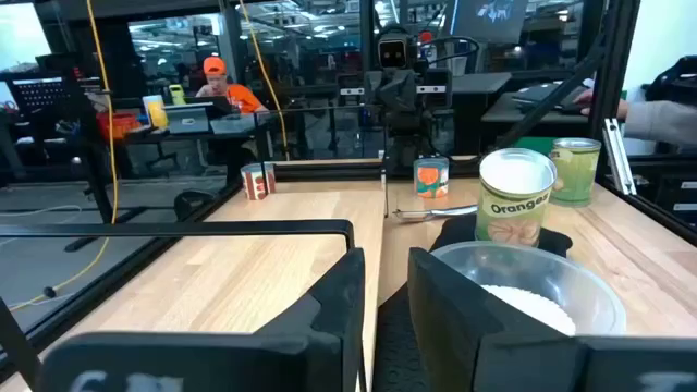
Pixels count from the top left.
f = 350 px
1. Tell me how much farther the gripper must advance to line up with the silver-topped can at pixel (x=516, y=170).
Approximately 0.230 meters.
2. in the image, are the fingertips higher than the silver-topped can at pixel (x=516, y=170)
No.
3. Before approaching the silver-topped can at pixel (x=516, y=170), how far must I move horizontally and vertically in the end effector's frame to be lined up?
Go 0.147 meters to the right and 0.033 meters down.
